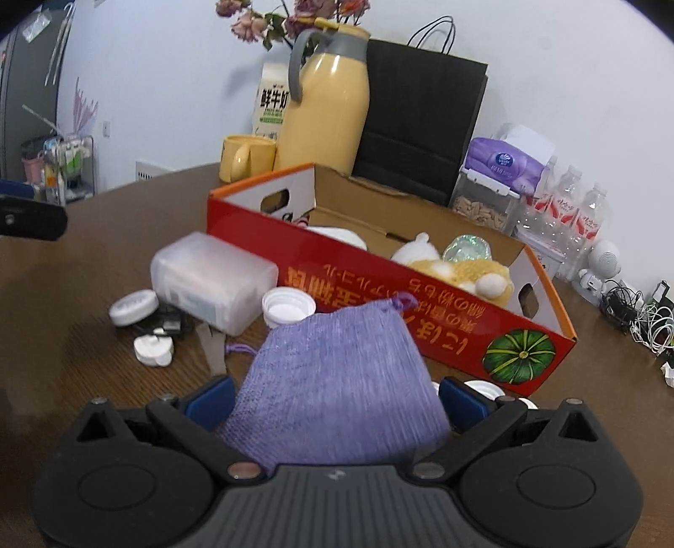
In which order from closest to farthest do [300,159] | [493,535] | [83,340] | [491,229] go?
[493,535] < [83,340] < [491,229] < [300,159]

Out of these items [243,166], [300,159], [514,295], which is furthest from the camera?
[300,159]

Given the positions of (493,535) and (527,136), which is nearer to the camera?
(493,535)

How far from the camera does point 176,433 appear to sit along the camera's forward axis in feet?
0.22

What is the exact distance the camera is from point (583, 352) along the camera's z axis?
323 millimetres

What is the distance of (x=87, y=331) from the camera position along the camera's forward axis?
0.591 ft

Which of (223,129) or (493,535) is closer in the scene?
(493,535)

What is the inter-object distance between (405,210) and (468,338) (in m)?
0.24

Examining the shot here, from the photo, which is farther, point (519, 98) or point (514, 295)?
point (519, 98)

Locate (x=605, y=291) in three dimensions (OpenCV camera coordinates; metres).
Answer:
(0.572, -0.027, 0.485)

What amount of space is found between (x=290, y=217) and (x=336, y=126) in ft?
0.60

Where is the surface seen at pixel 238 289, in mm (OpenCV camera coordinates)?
(-67, -10, 204)

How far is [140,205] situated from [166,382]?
31.5 cm

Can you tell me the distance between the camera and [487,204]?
0.47 m

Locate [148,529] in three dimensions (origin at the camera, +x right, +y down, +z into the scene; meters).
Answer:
(-0.031, 0.037, 0.034)

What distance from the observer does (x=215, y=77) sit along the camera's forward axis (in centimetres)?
72.6

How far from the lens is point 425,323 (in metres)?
0.23

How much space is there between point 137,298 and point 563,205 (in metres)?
0.67

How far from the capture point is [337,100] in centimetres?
41.0

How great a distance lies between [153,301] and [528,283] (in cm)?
37.7

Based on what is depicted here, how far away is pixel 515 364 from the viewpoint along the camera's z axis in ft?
0.71

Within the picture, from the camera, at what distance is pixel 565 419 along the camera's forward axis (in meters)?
0.07

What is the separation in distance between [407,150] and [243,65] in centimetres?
58.7
